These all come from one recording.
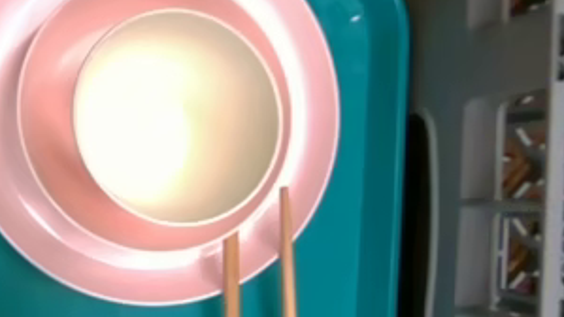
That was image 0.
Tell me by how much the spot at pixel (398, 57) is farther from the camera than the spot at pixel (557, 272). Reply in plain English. It's 76 millimetres farther away.
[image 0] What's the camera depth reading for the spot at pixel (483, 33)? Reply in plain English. 318 millimetres.
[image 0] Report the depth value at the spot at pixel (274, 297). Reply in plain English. It's about 326 millimetres away.
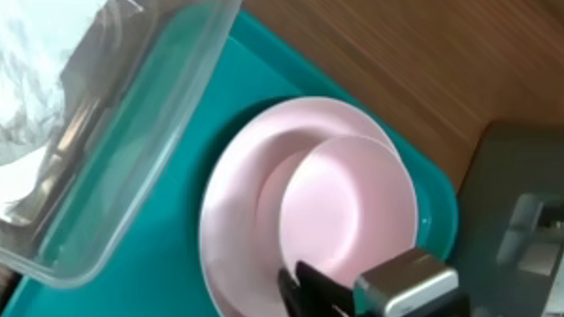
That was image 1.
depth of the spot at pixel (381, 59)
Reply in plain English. About 504 millimetres from the camera.
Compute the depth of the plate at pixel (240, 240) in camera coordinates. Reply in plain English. 421 millimetres.
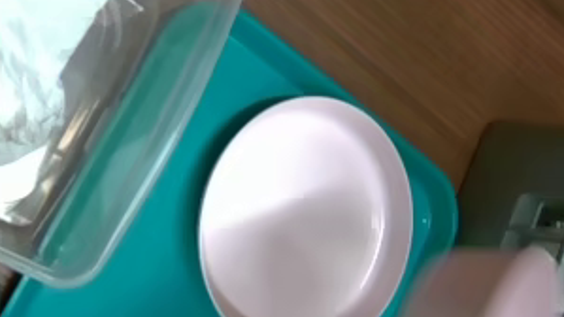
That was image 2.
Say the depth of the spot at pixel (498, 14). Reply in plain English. About 578 millimetres from the camera.
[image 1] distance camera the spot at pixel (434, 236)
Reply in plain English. The depth is 530 millimetres.
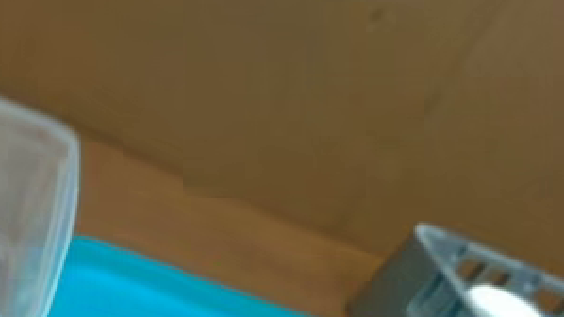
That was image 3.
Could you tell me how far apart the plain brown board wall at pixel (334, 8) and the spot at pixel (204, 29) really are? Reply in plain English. 126 millimetres
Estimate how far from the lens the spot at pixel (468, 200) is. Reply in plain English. Roughly 732 millimetres from the viewpoint.
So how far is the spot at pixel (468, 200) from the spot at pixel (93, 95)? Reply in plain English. I'd say 434 millimetres.
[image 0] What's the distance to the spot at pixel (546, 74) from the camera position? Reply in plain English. Estimated at 286 millimetres.
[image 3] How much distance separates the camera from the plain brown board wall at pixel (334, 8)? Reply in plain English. Somewhere near 606 millimetres.
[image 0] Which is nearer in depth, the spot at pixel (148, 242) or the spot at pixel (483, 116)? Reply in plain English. The spot at pixel (148, 242) is nearer the lens.
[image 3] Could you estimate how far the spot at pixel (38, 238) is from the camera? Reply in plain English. I'd estimate 331 millimetres.
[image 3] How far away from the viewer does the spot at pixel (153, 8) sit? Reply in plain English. 574 millimetres from the camera.
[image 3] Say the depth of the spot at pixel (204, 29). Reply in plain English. About 592 millimetres from the camera.
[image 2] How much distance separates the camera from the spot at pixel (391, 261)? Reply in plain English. 491 millimetres.
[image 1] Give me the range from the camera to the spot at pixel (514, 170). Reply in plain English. It's roughly 532 millimetres from the lens.
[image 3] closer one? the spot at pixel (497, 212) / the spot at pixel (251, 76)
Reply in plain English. That would be the spot at pixel (251, 76).
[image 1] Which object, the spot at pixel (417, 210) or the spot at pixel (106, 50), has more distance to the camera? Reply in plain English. The spot at pixel (417, 210) is the more distant one.
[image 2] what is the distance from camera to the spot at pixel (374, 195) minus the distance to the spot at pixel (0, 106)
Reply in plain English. Roughly 177 millimetres.
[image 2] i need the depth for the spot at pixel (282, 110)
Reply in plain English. 426 millimetres.
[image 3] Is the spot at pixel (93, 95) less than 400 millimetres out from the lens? no
